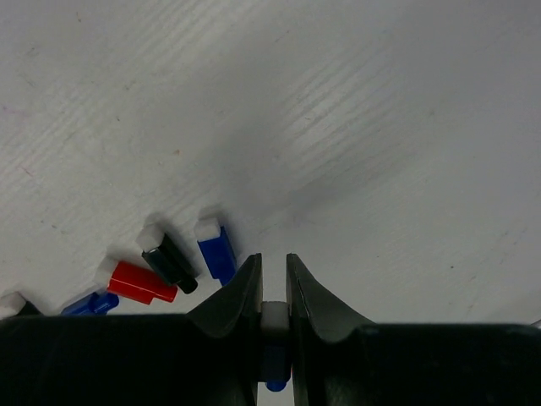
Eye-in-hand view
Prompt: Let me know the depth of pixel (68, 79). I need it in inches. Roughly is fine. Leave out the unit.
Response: 5

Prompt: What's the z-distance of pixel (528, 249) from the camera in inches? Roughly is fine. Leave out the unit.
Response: 8

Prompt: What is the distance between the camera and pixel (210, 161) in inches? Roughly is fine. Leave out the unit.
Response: 6

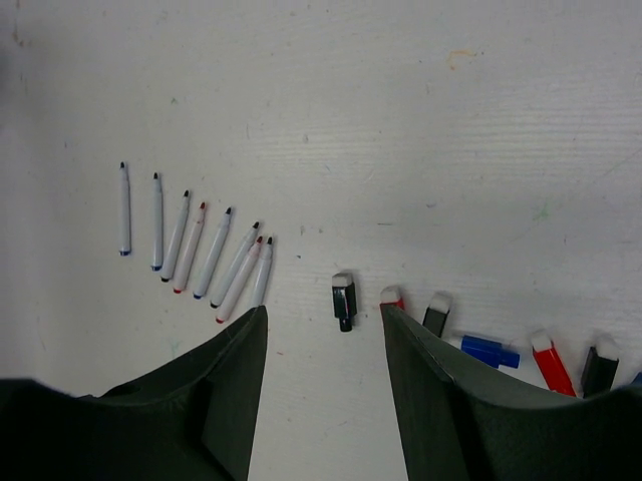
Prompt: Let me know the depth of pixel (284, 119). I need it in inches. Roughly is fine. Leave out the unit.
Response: 11

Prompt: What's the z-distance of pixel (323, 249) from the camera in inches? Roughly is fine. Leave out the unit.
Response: 11

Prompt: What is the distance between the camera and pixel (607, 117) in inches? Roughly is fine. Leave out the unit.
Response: 8

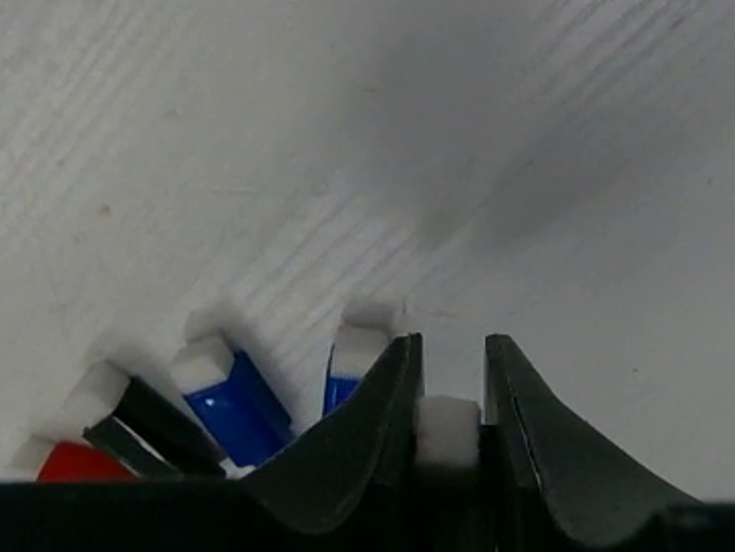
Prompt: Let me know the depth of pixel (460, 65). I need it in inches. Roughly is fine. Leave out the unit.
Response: 6

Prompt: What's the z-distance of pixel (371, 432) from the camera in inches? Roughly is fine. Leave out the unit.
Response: 4

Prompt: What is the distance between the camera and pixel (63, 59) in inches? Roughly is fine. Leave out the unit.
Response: 6

